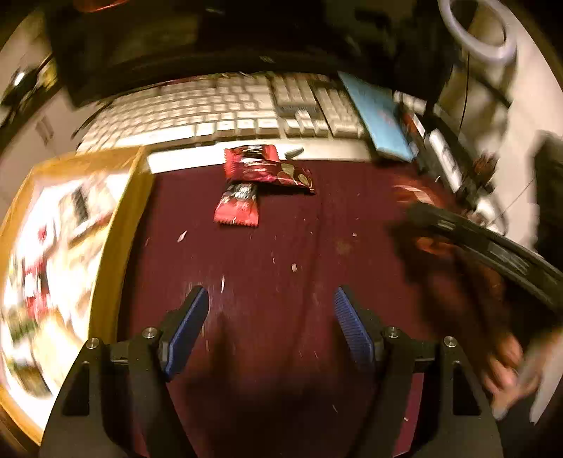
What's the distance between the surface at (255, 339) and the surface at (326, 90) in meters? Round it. 0.34m
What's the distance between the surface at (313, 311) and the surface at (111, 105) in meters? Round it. 0.39m
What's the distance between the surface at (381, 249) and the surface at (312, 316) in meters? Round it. 0.10m
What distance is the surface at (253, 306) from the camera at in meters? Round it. 0.17m
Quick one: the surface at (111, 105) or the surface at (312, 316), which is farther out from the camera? the surface at (111, 105)
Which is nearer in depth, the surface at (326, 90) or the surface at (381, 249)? the surface at (381, 249)
